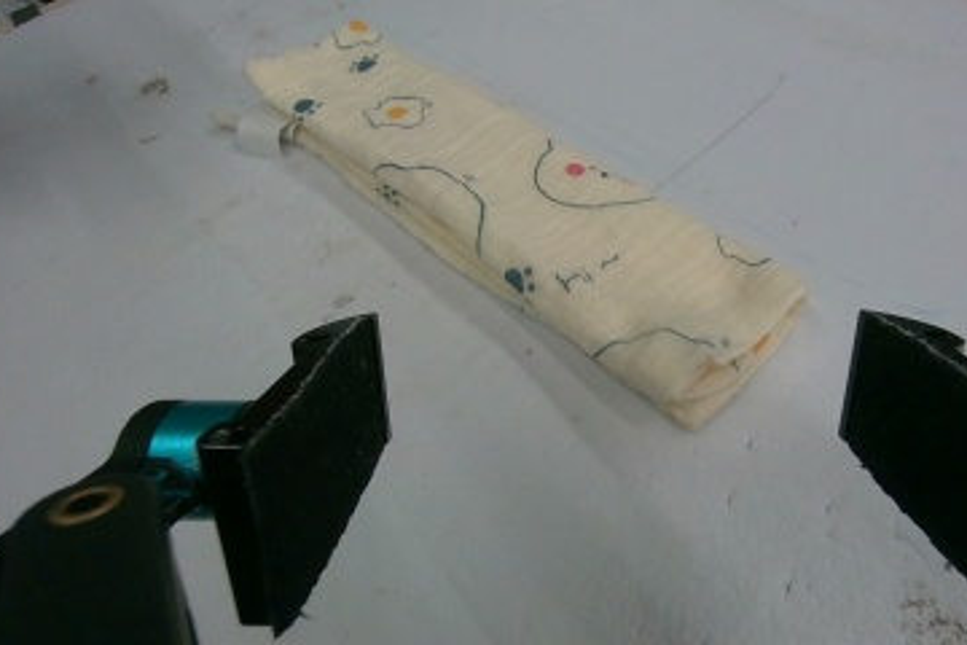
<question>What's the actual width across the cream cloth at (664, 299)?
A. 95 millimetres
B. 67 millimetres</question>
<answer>B.</answer>
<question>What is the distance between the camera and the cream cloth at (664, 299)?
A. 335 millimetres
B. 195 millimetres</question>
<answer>B.</answer>
